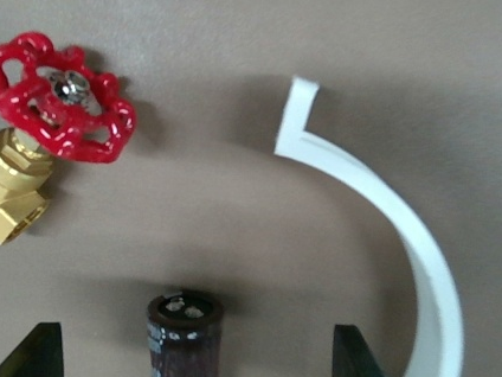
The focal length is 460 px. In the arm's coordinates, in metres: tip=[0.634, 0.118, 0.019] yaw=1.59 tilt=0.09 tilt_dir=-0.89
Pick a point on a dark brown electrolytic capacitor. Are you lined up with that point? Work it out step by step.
Dark brown electrolytic capacitor: pixel (185, 372)
Going straight down, the gripper lands at: (198, 345)
Gap right in the image ≈ -0.005 m
Gap up in the image ≈ -0.011 m
Image right, in the arm's axes = (cos(yaw), sin(yaw)) = (cos(1.59), sin(1.59)) = (-0.019, 1.000)
Image up, in the arm's axes = (-sin(yaw), cos(yaw)) = (-1.000, -0.019)
Move = gap right × image right + gap up × image up = -0.005 × (-0.019, 1.000) + (-0.011) × (-1.000, -0.019) = (0.011, -0.005) m
Goal = tip + move = (0.634, 0.118) + (0.011, -0.005) = (0.645, 0.113) m
Distance to move = √(0.011² + (-0.005)²) = 0.012 m
Lined up (within 0.02 m)? 0.012 < 0.02, so yes
